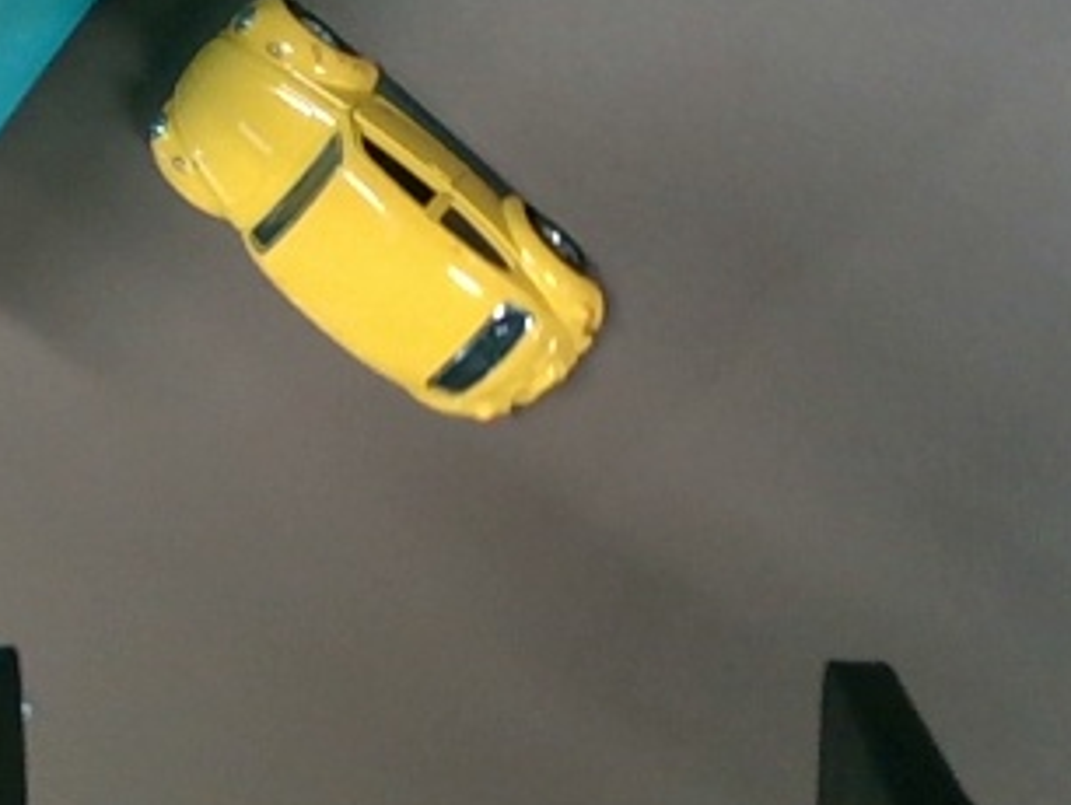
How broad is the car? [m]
0.051
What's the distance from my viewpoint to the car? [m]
0.278
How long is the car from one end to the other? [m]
0.105
